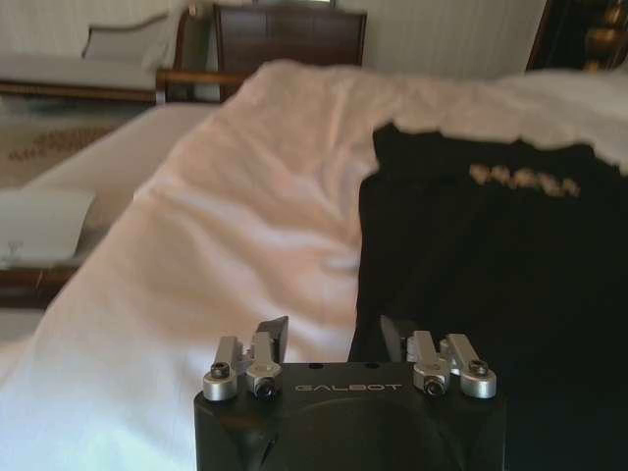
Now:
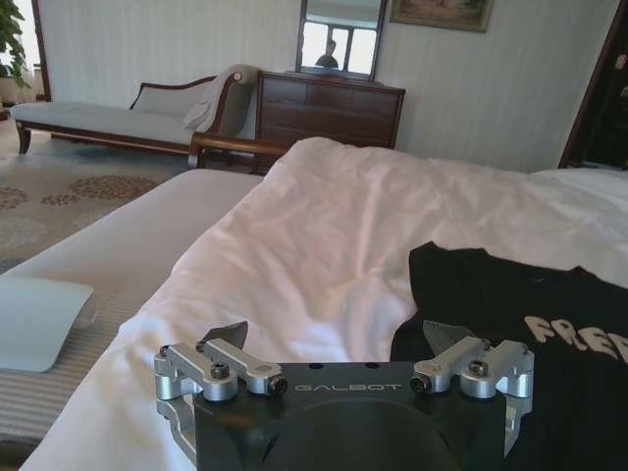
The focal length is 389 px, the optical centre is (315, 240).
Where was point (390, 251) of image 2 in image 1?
[357, 136]
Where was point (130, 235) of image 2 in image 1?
[115, 161]
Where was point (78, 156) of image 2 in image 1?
[35, 112]
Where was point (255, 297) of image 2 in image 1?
[244, 163]
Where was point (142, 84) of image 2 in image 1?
[91, 29]
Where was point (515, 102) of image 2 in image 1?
[478, 18]
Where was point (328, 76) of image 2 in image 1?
[287, 4]
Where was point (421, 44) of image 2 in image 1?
out of view
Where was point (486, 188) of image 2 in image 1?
[445, 92]
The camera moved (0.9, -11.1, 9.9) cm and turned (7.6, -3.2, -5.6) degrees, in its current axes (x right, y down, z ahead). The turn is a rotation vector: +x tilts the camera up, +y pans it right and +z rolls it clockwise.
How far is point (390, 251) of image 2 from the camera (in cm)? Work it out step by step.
Same point in image 1: (357, 136)
Lens distortion: small
Without the rotation = (357, 136) rotated by (-7.6, 3.2, 5.6) degrees = (385, 195)
Shift in y = 195 - 251 = -56 px
Pixels from centre = 195 - 240 = -45 px
Depth = (focal length × move down - pixels from centre × move ahead) / shift = (389 × (-11.1) - (-45) × 9.9) / (-56) = (-4317.9 - (-445.5)) / (-56) = -3872.4 / (-56) = 69.2 cm
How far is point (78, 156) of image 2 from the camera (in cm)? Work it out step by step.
Same point in image 1: (35, 112)
Lens distortion: small
Without the rotation = (35, 112) rotated by (-7.6, 3.2, 5.6) degrees = (86, 147)
Shift in y = 147 - 156 = -9 px, too small to triangulate
Depth ≈ 329.5 cm
